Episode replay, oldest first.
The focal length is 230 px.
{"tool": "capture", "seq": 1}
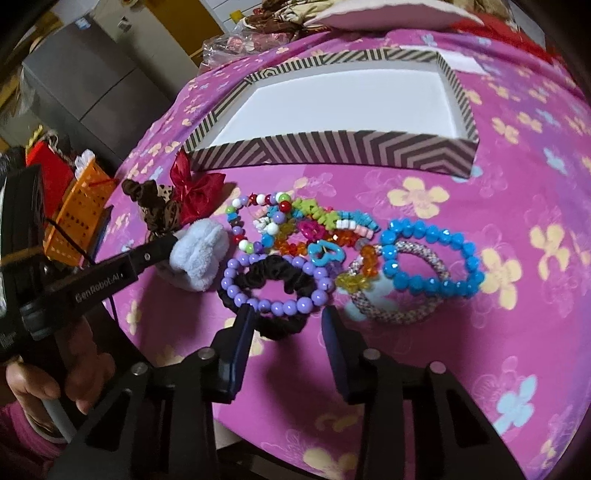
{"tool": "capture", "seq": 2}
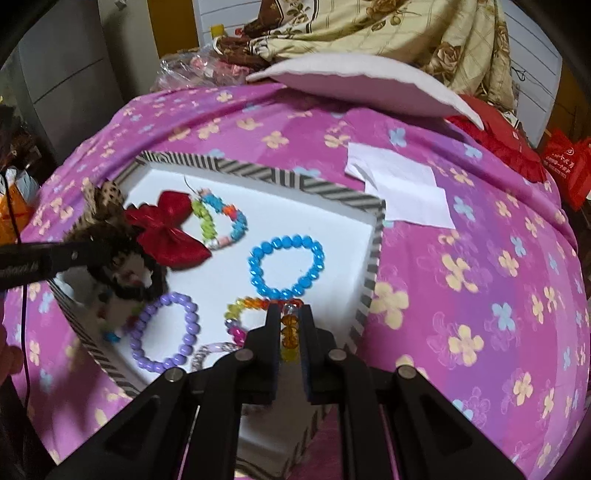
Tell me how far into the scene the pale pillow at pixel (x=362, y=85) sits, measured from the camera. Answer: 0.289 m
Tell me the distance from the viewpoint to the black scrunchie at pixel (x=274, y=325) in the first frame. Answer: 0.132 m
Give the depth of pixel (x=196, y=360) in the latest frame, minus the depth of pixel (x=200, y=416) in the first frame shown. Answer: 0.099 m
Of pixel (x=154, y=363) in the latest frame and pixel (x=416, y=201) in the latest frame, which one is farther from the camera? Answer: Pixel (x=416, y=201) in the latest frame
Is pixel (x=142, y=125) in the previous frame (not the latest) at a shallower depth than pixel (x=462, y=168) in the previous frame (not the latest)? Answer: Nope
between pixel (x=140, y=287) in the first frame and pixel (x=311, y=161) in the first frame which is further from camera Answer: Pixel (x=140, y=287) in the first frame
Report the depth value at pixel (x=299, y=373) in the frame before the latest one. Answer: 0.124 m
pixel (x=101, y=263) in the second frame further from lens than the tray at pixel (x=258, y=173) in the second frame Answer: Nope
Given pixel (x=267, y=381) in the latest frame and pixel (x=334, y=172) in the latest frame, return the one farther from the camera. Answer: Pixel (x=334, y=172) in the latest frame
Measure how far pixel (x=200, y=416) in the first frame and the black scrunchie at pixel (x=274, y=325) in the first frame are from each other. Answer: 0.086 m
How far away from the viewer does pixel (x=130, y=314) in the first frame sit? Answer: 0.221 m
